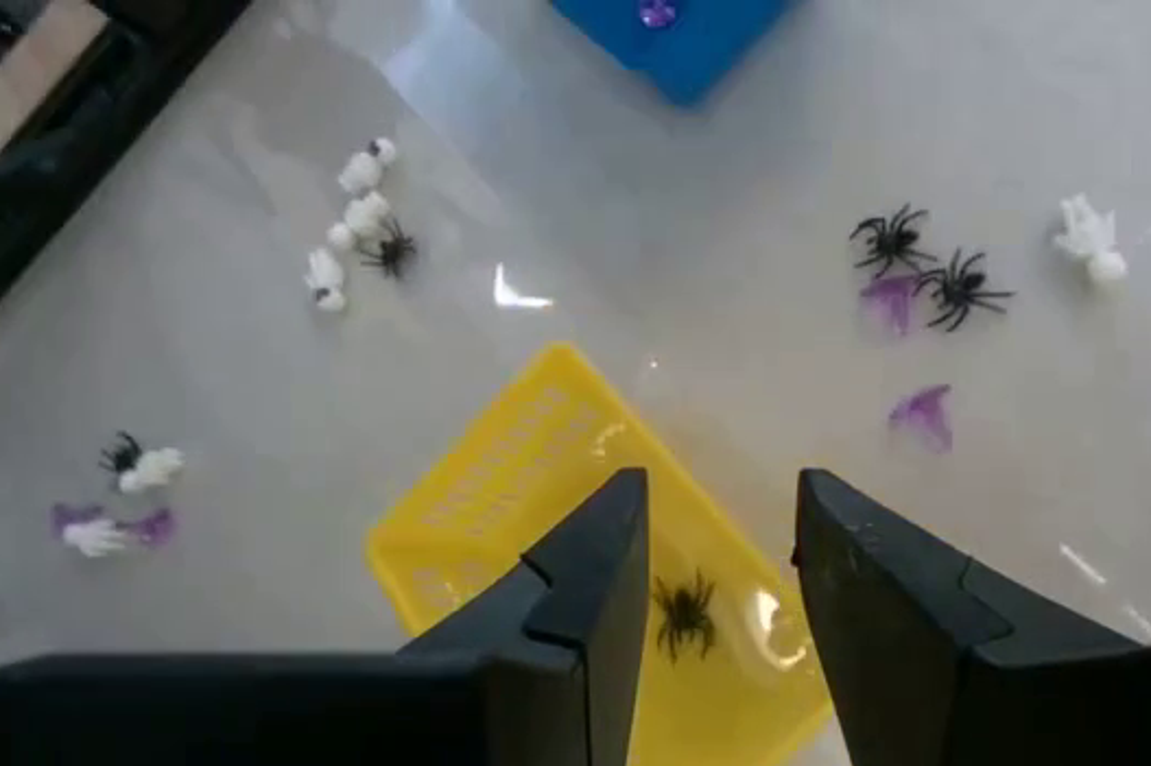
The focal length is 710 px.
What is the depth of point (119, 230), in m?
0.45
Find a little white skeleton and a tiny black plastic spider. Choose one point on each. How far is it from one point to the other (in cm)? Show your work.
Little white skeleton: at (1084, 241), depth ~ 25.0 cm
Tiny black plastic spider: at (959, 293), depth ~ 26.8 cm
Gap in the image plane ~ 4.1 cm
Depth gap = 26.8 - 25.0 = 1.8 cm
Distance = sqrt(gap in the image plane**2 + depth gap**2) = sqrt(4.1**2 + 1.8**2) = 4.5 cm
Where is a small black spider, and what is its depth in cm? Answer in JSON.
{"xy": [686, 623], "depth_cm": 27.4}
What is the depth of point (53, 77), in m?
0.50
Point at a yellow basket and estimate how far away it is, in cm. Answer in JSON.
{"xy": [734, 705], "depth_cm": 26.2}
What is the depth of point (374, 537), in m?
0.27
